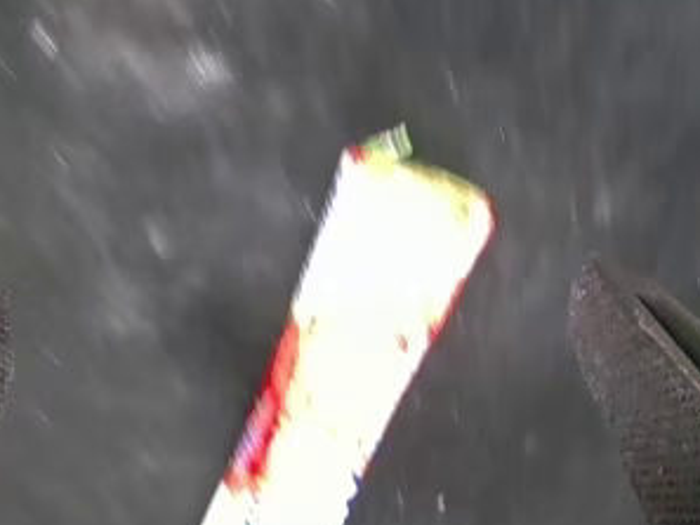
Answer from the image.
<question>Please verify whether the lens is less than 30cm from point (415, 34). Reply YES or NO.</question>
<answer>YES</answer>
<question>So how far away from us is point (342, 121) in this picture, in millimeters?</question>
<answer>About 170mm</answer>
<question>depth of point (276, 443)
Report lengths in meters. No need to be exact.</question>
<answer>About 0.17m</answer>
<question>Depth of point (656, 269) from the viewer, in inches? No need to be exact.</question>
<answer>About 7in</answer>
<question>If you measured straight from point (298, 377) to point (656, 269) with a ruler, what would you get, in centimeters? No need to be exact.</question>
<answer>About 9cm</answer>
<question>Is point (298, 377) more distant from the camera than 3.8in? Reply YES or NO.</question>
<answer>YES</answer>
